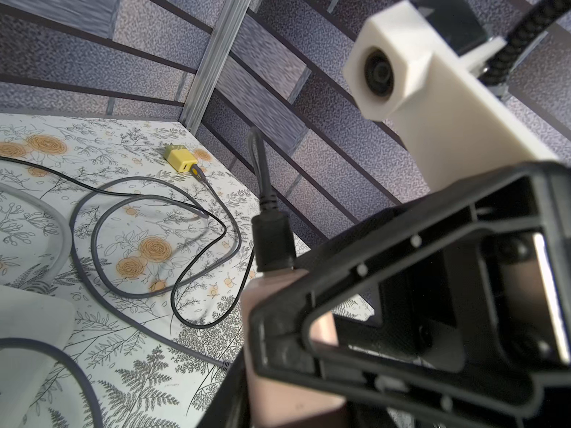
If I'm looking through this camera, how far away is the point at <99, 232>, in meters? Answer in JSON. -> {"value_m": 0.299}
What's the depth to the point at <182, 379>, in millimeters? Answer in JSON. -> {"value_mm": 243}
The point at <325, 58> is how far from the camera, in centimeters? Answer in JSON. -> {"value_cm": 51.1}
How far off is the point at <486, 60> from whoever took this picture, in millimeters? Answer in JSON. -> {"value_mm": 85}
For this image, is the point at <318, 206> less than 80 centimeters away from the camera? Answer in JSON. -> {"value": true}
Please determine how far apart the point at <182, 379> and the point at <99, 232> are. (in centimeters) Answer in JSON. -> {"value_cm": 18.7}
